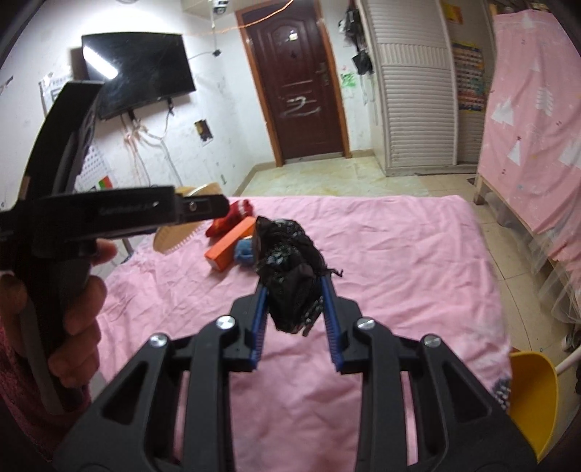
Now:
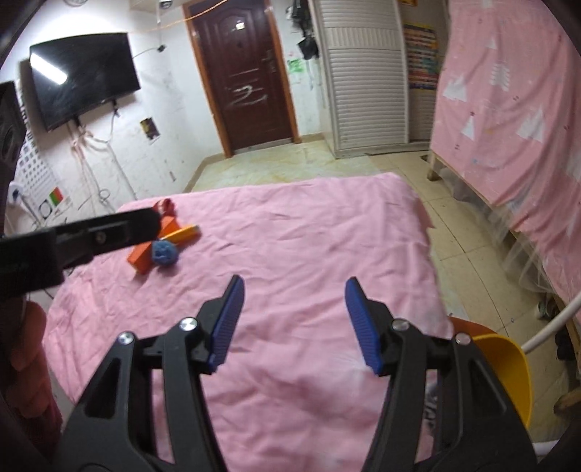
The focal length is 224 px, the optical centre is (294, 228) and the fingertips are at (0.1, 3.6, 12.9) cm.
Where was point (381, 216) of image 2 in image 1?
[457, 236]
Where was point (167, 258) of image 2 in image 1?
[253, 258]
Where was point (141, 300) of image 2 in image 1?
[219, 297]
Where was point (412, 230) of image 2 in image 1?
[482, 249]
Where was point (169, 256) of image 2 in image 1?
[253, 256]
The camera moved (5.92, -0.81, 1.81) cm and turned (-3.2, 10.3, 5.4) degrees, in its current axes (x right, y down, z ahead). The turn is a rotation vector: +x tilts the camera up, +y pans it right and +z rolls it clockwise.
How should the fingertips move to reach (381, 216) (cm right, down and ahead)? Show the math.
Match in image 1: (457, 236)
Lens distortion: too large to triangulate
Depth by eye ≈ 22.6 cm
Right of the camera ≈ 9.2 cm
Down from the camera ≈ -1.3 cm
Offset = (right, down, depth) − fingertips = (9.2, -1.3, 22.6) − (0.1, 3.6, 12.9) = (9.1, -4.9, 9.7) cm
Between the fingers? no
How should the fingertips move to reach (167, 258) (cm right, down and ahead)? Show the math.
Match in image 1: (253, 258)
Lens distortion: too large to triangulate
Depth by eye ≈ 23.1 cm
Right of the camera ≈ -14.8 cm
Down from the camera ≈ 3.5 cm
Offset = (right, down, depth) − fingertips = (-14.8, 3.5, 23.1) − (0.1, 3.6, 12.9) = (-14.9, -0.1, 10.2) cm
Between the fingers? no
